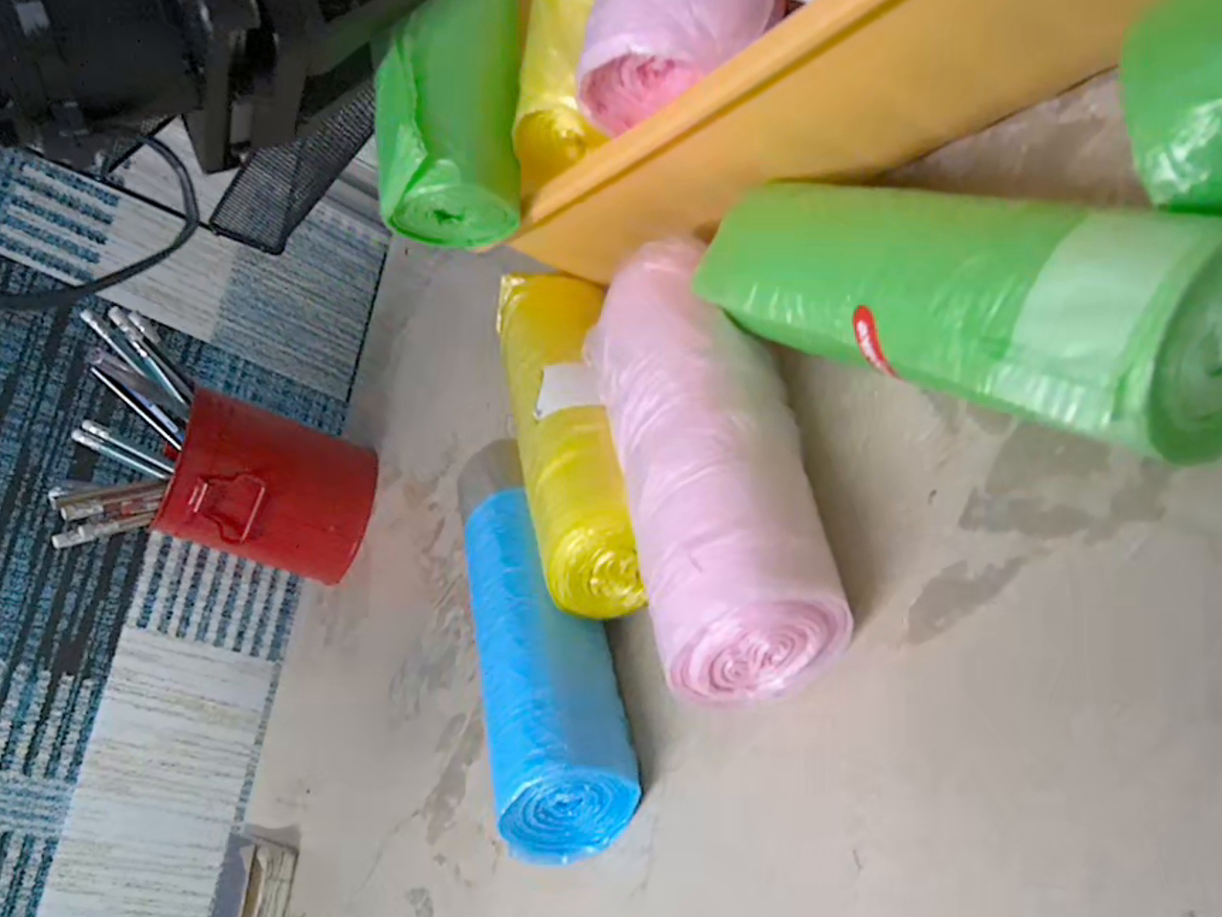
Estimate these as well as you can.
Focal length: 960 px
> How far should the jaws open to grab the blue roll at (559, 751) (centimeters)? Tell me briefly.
Maybe 4 centimetres.
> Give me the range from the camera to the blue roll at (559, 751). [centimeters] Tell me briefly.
About 30 centimetres.
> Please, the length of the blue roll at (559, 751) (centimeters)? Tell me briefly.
I'd guess 12 centimetres.
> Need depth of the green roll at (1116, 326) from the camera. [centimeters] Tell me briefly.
About 17 centimetres from the camera.
